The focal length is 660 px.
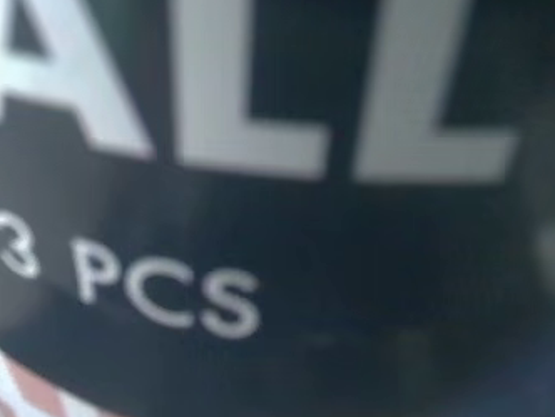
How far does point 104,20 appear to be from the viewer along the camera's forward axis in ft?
0.113

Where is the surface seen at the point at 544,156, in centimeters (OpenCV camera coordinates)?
(1.5, -0.3, 3.9)

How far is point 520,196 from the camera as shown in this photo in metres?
0.040

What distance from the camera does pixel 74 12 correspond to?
0.113ft

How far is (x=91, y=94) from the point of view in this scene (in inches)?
1.45

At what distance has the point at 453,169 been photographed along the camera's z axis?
1.51 inches

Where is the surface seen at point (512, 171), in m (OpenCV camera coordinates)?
(0.013, -0.002, 0.039)

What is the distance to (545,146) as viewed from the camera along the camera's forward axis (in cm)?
3.9

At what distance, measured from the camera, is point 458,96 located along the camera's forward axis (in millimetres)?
36

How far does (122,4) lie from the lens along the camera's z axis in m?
0.034

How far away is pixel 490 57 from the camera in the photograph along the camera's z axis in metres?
0.036
